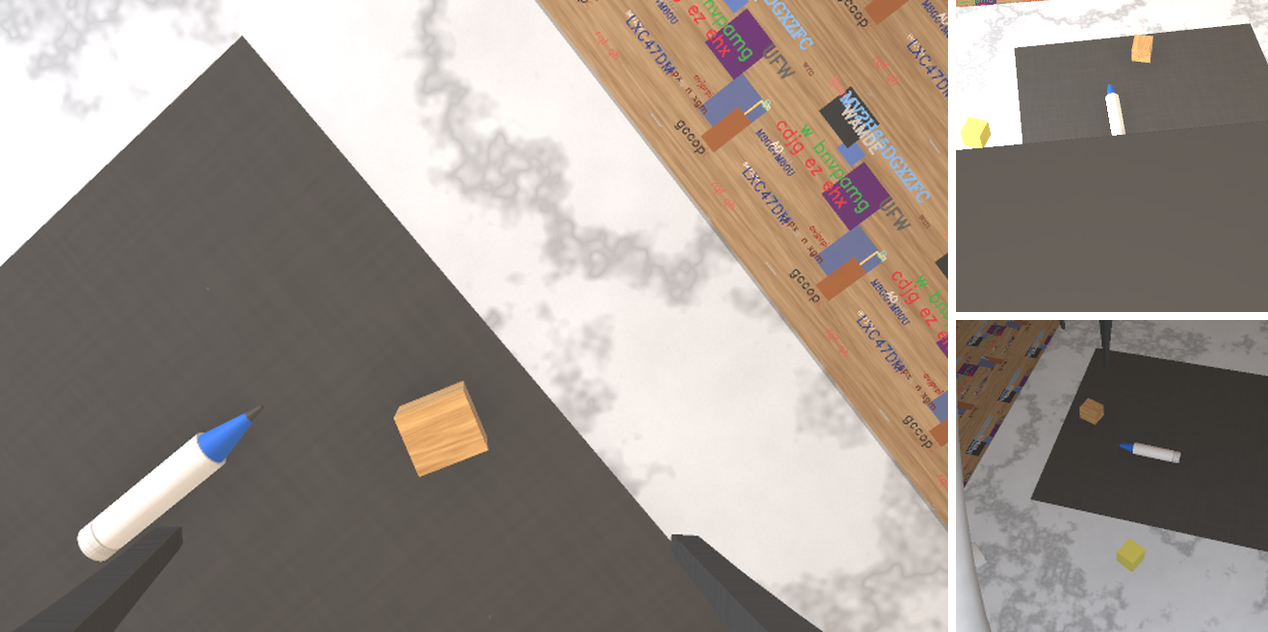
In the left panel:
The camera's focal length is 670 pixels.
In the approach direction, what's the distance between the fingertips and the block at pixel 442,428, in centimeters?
~11.7 centimeters
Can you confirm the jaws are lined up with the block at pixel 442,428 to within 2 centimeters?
yep
